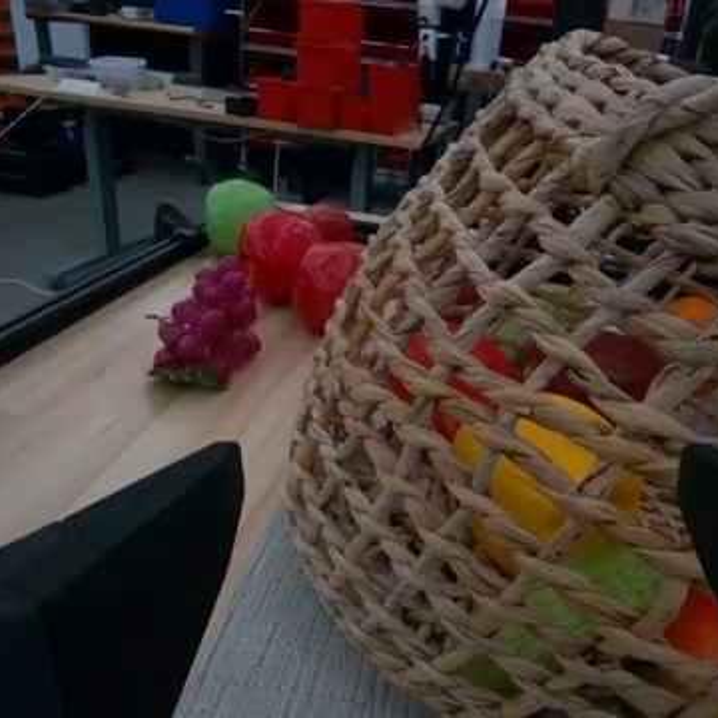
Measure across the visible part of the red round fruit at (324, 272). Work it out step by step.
Actual size ≈ 7.4 cm
Opposite edges: (299, 318), (342, 241)
Size in the image = sqrt((342 - 299)^2 + (318 - 241)^2) = 88 px
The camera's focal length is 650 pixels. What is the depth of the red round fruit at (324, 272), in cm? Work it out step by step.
Depth = focal length * actual size / size in the image = 650 * 7.4 / 88 = 54.7 cm
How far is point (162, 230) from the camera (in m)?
0.730
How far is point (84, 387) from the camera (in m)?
0.431
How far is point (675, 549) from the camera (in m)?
0.147
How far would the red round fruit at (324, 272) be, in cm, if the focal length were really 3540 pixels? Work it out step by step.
Depth = focal length * actual size / size in the image = 3540 * 7.4 / 88 = 297.7 cm
